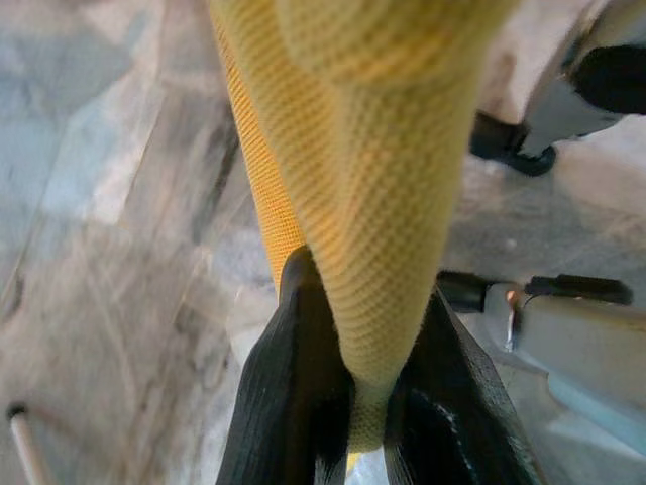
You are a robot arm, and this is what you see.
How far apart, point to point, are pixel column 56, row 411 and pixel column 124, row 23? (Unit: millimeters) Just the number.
726
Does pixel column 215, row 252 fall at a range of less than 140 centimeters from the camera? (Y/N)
Y
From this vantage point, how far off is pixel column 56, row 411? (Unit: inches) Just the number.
29.6
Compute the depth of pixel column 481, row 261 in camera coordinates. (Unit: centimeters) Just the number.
68.3
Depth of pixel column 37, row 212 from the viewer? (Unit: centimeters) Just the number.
74.8
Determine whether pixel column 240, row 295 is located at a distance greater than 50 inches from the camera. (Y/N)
N
